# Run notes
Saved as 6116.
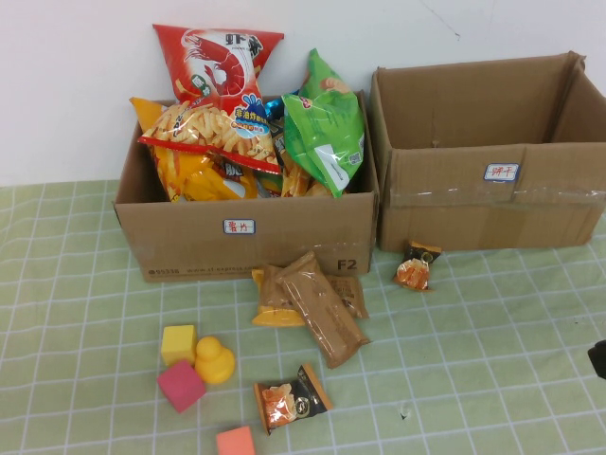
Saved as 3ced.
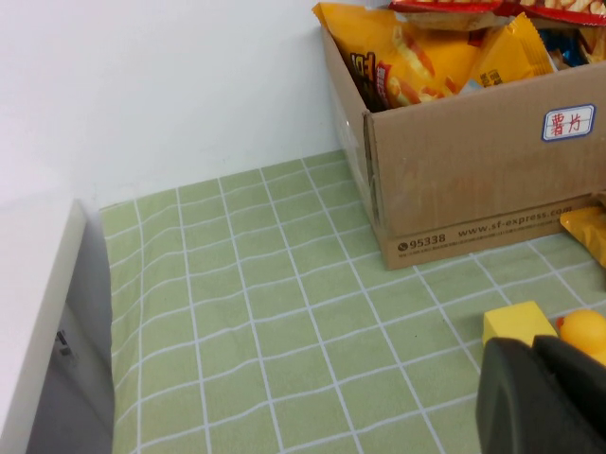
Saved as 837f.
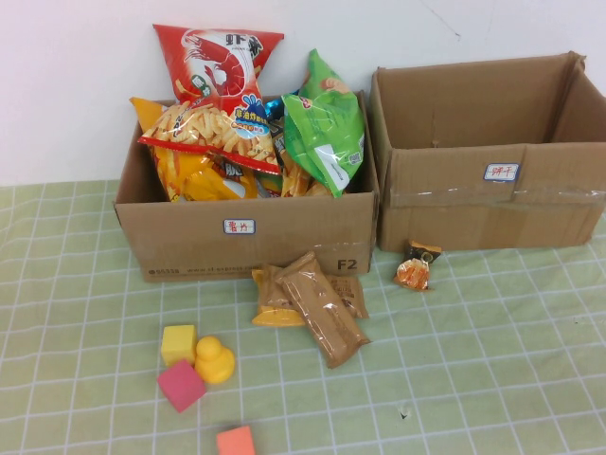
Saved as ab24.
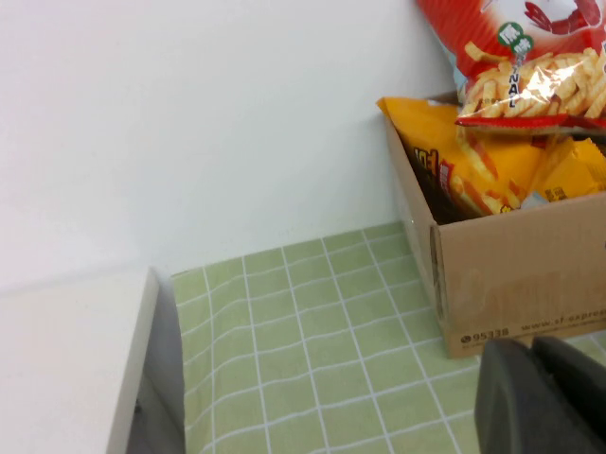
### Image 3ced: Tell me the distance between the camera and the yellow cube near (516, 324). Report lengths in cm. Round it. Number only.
40

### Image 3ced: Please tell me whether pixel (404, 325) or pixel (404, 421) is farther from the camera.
pixel (404, 325)

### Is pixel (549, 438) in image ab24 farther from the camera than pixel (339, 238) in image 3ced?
no

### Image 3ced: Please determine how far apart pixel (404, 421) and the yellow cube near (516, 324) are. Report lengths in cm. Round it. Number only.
10

